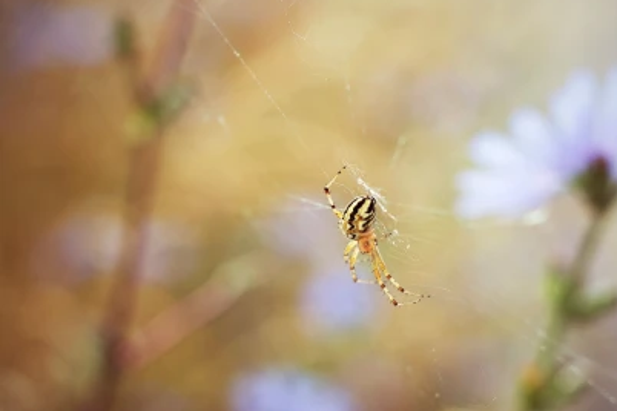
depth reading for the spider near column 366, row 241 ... 24 cm
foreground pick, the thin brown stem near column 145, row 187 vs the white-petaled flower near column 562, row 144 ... the white-petaled flower
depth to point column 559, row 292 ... 25 cm
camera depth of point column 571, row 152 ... 24 cm
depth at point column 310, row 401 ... 43 cm
